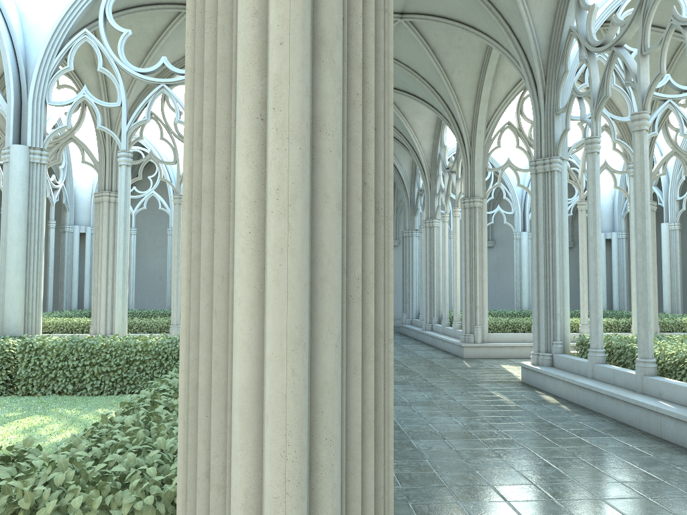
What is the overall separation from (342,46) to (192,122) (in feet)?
1.79

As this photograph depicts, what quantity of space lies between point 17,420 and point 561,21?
10.3m

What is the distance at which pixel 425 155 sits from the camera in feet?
64.7

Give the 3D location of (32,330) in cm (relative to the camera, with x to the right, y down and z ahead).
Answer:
(-520, 123, 995)

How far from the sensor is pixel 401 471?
5.51 m

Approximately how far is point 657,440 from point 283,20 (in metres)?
6.78

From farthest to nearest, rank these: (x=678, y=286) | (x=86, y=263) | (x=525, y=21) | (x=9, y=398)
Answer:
(x=86, y=263)
(x=678, y=286)
(x=525, y=21)
(x=9, y=398)

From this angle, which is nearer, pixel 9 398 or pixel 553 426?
pixel 553 426

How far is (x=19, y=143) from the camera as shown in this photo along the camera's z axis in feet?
33.6

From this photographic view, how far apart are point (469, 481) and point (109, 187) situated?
12173mm

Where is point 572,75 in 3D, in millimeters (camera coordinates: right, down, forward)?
(4192, -3333, 10887)

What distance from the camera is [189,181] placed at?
195 cm

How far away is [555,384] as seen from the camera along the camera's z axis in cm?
960

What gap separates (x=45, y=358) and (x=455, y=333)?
35.7 ft

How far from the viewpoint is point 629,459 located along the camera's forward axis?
5.94m

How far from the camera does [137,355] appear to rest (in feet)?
29.9

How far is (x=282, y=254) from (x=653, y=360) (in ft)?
24.4

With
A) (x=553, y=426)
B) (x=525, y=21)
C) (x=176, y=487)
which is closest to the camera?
(x=176, y=487)

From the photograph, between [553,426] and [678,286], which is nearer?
[553,426]

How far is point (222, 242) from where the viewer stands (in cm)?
186

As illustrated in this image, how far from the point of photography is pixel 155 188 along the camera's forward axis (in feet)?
76.0

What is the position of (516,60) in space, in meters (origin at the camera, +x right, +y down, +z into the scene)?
(3.29, -3.76, 11.34)
